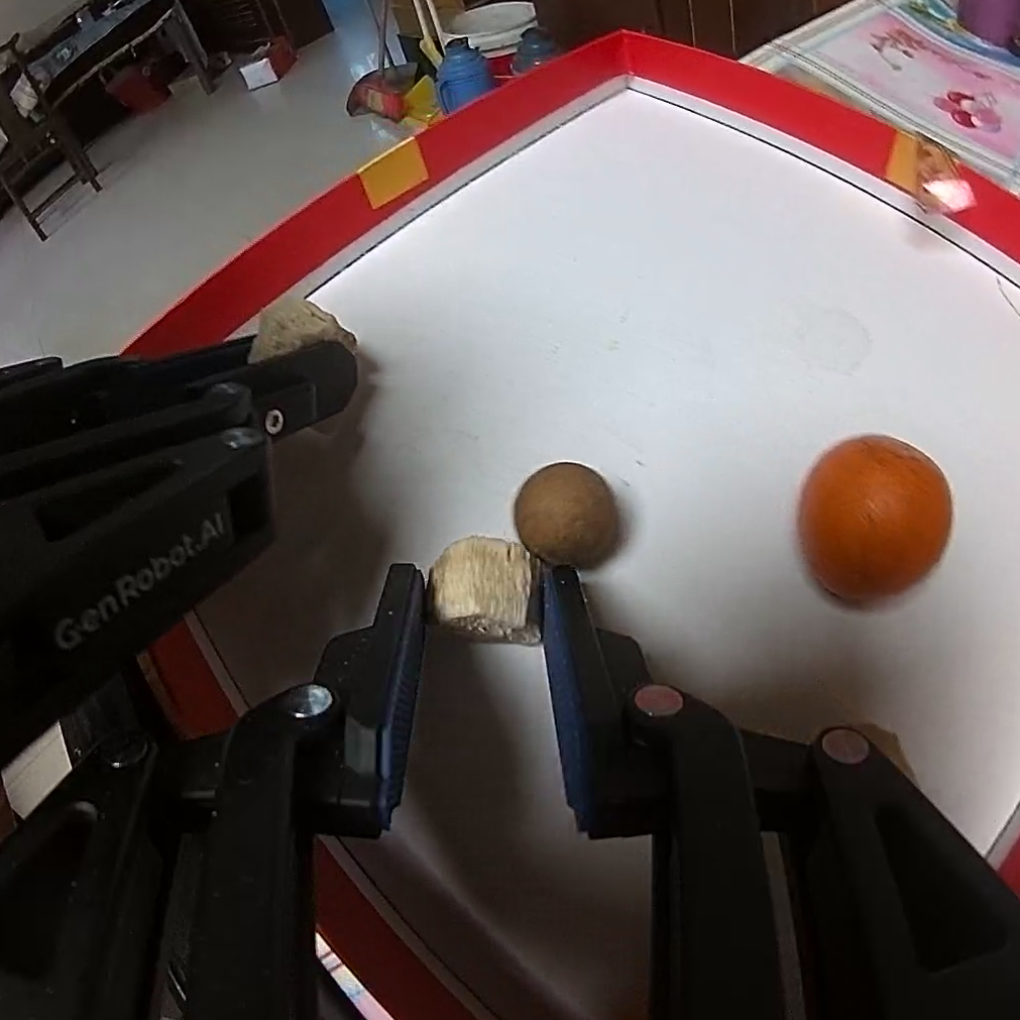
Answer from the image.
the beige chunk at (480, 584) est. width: 0.8 in
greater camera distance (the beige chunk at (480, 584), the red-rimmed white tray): the red-rimmed white tray
